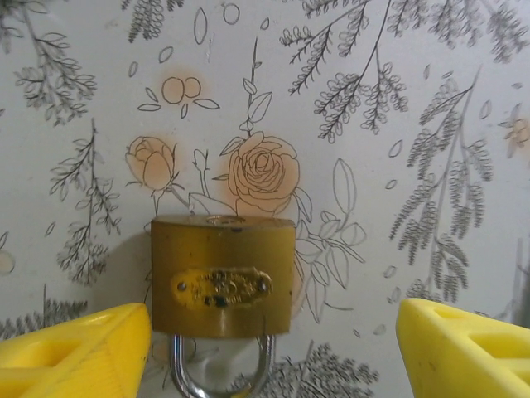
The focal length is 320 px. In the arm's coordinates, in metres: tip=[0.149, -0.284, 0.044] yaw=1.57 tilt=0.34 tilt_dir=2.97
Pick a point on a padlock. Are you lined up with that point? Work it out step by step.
Padlock: at (222, 287)
Going straight down, the gripper lands at: (271, 297)
Offset right in the image: about -0.016 m
Offset up in the image: about 0.005 m
Image right, in the arm's axes = (cos(yaw), sin(yaw)) = (cos(1.57), sin(1.57)) = (0.001, 1.000)
Image up, in the arm's axes = (-sin(yaw), cos(yaw)) = (-1.000, 0.001)
Move = offset right * image right + offset up * image up = -0.016 * (0.001, 1.000) + 0.005 * (-1.000, 0.001) = (-0.005, -0.016) m
Target = tip + move = (0.149, -0.284) + (-0.005, -0.016) = (0.144, -0.300) m
Length of the move = sqrt((-0.005)^2 + (-0.016)^2) = 0.017 m
Lined up (within 0.02 m)? 0.017 < 0.02, so yes
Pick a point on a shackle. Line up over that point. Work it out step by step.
Shackle: at (177, 372)
Going straight down, the gripper lands at: (271, 297)
Offset right in the image: about -0.035 m
Offset up in the image: about -0.031 m
Image right, in the arm's axes = (cos(yaw), sin(yaw)) = (cos(1.57), sin(1.57)) = (0.001, 1.000)
Image up, in the arm's axes = (-sin(yaw), cos(yaw)) = (-1.000, 0.001)
Move = offset right * image right + offset up * image up = -0.035 * (0.001, 1.000) + (-0.031) * (-1.000, 0.001) = (0.031, -0.035) m
Target = tip + move = (0.149, -0.284) + (0.031, -0.035) = (0.180, -0.319) m
Length of the move = sqrt(0.031^2 + (-0.035)^2) = 0.047 m
Already lined up (within 0.02 m)? 0.047 >= 0.02, so no
